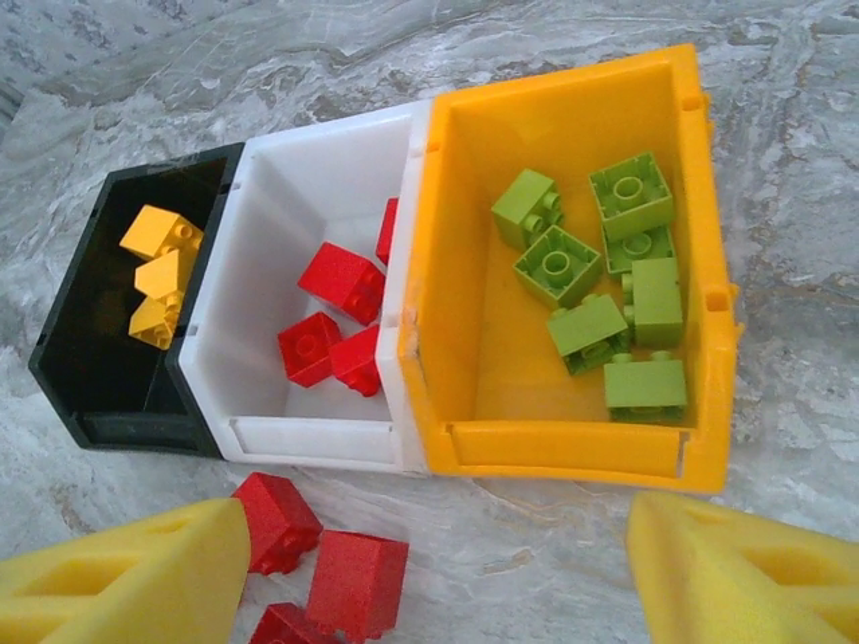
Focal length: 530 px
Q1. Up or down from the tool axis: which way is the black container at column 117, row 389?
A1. In the tool frame, the vertical direction toward the black container at column 117, row 389 is down.

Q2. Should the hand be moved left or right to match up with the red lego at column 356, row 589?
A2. Left, I think.

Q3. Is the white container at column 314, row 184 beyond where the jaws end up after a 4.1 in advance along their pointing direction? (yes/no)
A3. yes

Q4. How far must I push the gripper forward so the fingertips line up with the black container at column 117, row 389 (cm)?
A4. That'd be 22.2 cm.

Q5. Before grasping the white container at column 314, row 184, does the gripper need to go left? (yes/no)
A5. yes

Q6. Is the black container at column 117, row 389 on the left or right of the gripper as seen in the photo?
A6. It's left for the black container at column 117, row 389.

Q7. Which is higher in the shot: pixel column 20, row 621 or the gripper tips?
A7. The gripper tips are higher in the shot.

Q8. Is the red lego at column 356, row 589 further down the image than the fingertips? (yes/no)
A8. Yes.

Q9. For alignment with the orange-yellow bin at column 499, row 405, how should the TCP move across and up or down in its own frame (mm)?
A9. It's 34 mm right and 80 mm down in the gripper's frame.

